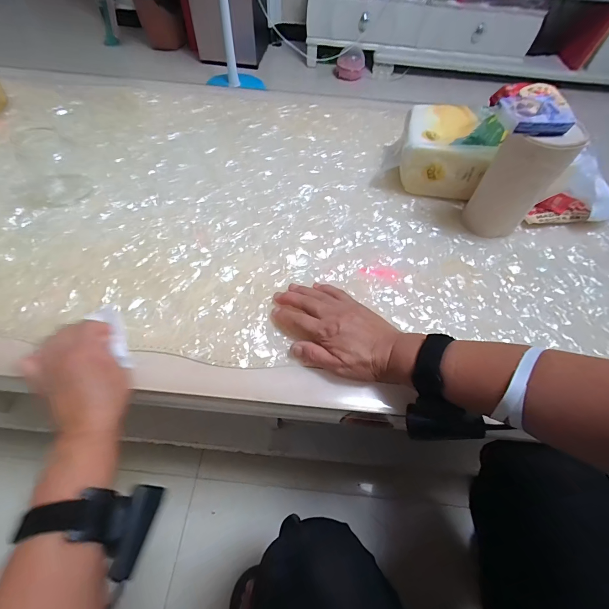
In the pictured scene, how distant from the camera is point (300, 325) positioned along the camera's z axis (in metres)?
0.366

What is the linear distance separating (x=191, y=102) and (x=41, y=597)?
80.0cm

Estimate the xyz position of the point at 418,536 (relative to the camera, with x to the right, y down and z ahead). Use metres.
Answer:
(0.246, 0.498, 0.688)

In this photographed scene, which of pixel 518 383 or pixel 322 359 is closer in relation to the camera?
pixel 518 383

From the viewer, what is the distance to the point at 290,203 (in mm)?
523

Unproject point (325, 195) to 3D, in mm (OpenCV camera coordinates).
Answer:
(35, -184, 541)

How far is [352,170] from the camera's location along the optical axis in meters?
0.583

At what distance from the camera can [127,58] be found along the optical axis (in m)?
2.028

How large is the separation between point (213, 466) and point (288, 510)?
19.4 centimetres

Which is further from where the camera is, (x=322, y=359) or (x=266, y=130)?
(x=266, y=130)

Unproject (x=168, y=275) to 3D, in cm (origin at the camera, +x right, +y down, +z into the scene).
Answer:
(-18.6, -3.9, 43.6)

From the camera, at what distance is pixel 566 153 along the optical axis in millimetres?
373

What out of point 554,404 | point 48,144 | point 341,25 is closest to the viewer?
point 554,404

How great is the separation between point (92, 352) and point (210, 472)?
518 mm

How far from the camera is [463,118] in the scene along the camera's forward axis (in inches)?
20.77

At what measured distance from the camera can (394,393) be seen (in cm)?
35.0

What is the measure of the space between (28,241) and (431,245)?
59.0cm

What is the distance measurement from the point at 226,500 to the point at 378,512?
33.5cm

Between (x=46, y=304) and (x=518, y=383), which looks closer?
(x=518, y=383)

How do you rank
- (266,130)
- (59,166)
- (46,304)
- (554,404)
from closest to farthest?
(554,404) → (46,304) → (59,166) → (266,130)

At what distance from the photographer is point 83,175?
537mm

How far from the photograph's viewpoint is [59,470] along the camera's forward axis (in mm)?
264

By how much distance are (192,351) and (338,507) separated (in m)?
0.565
